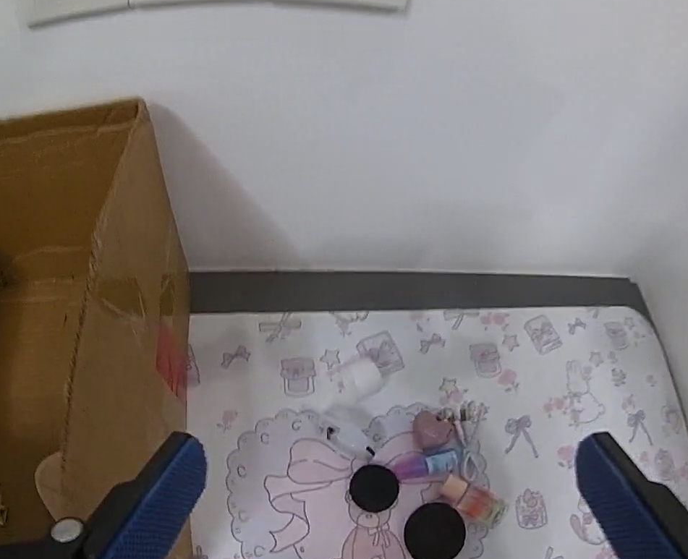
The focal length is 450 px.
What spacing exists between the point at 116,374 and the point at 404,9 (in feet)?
0.880

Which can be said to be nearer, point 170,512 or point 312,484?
point 170,512

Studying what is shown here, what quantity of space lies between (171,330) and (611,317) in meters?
0.495

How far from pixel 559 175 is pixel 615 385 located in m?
0.253

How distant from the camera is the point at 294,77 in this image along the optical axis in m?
0.284

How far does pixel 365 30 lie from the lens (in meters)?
0.256

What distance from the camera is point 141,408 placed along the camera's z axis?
24.1 cm

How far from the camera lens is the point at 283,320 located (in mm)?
436

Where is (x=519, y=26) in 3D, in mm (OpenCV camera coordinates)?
(112, -174, 250)

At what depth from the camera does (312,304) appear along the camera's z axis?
45.0 cm

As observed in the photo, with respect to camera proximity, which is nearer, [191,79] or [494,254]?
[191,79]

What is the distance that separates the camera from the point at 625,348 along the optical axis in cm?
46.1

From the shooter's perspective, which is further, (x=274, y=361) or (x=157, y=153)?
(x=274, y=361)

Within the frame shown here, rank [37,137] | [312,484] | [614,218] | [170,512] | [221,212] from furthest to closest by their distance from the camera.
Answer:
[614,218] > [221,212] > [312,484] > [37,137] > [170,512]

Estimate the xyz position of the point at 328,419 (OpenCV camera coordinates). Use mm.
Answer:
(-14, 114, 352)

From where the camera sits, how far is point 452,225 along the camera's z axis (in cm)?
42.9

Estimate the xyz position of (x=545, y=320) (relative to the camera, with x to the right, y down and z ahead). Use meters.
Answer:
(0.228, 0.045, 0.470)

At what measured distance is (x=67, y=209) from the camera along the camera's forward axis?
0.345m

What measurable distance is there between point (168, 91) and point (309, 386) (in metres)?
0.277

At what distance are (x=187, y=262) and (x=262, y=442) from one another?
7.90 inches

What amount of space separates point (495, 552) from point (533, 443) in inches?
4.58

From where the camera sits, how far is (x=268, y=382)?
0.398 metres

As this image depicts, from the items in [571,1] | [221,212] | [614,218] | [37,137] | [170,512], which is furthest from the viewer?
[614,218]
